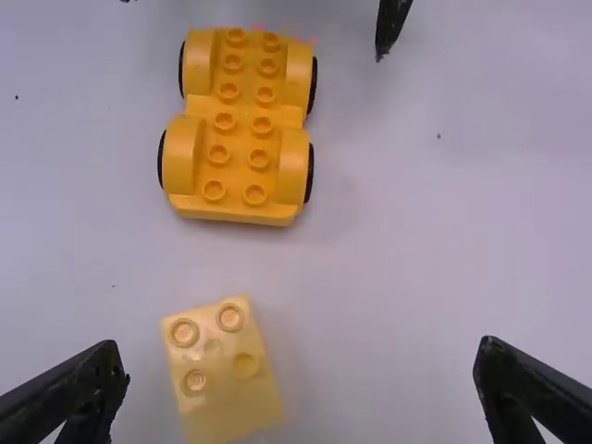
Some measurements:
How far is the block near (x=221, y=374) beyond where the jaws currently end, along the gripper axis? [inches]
0.6 in from the fingertips.
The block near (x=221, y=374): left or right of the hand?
Left!
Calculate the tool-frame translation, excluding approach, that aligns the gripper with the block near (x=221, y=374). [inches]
The gripper should go 1.0 in left and 0.9 in down.
